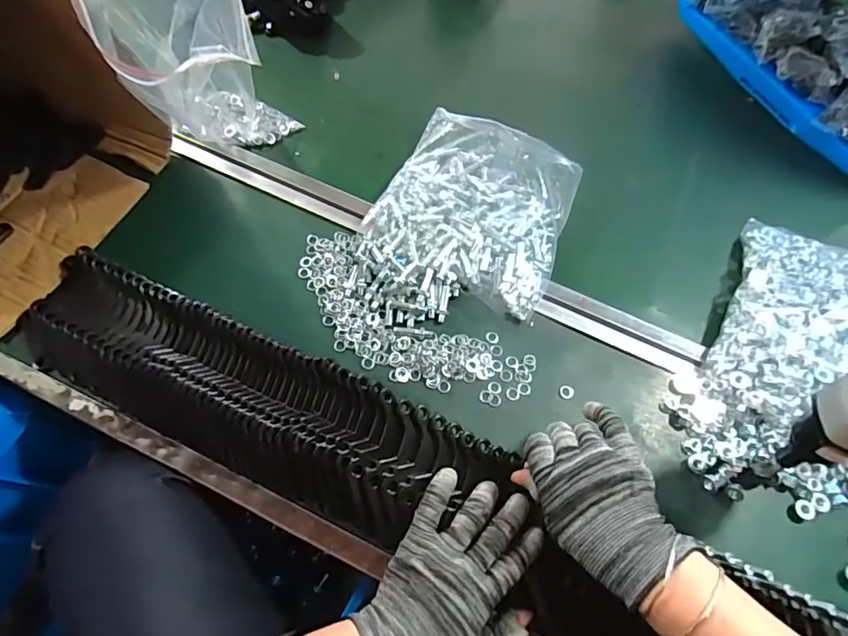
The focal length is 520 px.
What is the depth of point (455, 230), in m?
0.516
